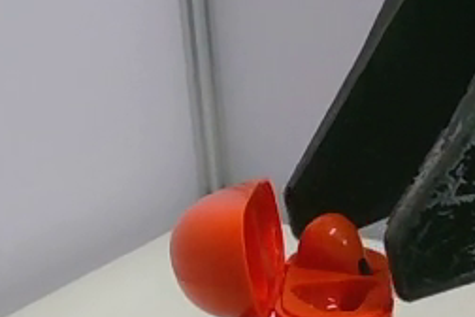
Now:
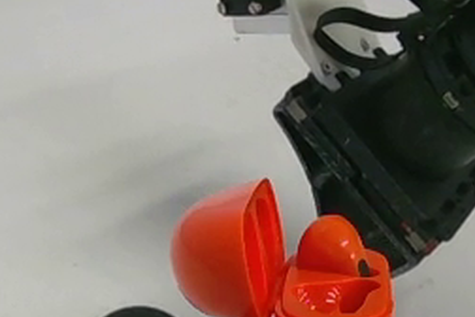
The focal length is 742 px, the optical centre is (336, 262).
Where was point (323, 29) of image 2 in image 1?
moved
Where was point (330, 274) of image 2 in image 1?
moved
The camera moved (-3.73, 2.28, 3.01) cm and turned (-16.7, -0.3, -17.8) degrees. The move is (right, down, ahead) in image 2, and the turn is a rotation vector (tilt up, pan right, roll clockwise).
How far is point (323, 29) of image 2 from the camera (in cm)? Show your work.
In image 1: it moved, so can't triangulate
Depth by eye ≈ 33.2 cm
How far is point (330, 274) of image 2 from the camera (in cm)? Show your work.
In image 1: it moved, so can't triangulate
Depth by eye ≈ 13.6 cm
